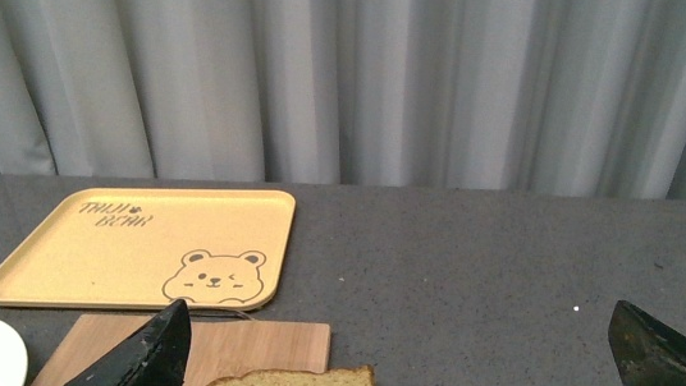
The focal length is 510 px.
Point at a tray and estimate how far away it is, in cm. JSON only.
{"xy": [111, 247], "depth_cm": 59.2}
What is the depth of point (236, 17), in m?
0.62
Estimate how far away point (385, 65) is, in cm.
65.6
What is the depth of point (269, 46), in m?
0.66
